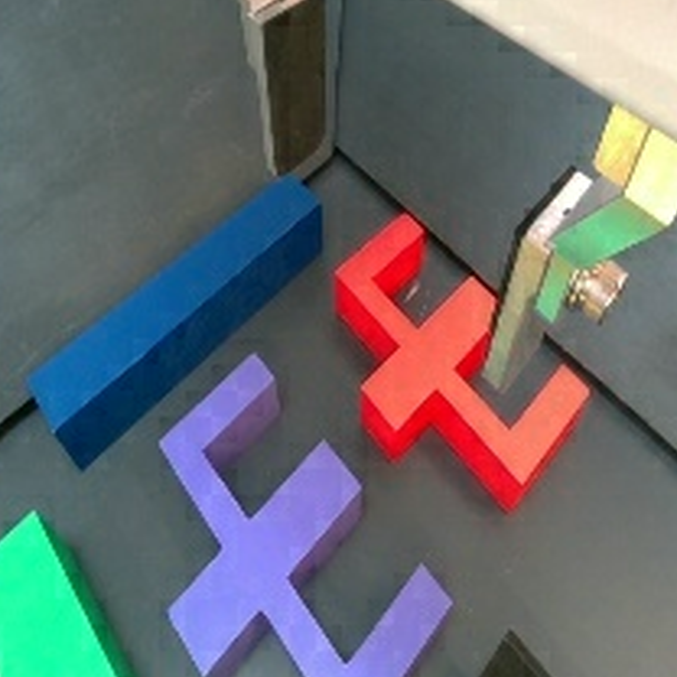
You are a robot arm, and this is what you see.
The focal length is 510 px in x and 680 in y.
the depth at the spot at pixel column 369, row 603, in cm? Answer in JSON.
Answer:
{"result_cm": 27.1}
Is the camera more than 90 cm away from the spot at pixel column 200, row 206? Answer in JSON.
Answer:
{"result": false}
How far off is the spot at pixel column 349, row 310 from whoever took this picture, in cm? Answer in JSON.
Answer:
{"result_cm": 34.8}
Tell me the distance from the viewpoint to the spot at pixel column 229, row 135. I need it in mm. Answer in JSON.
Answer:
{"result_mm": 385}
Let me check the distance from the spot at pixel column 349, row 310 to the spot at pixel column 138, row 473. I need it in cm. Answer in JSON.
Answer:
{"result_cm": 15.3}
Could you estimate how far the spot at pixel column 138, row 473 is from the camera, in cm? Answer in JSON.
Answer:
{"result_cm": 31.1}
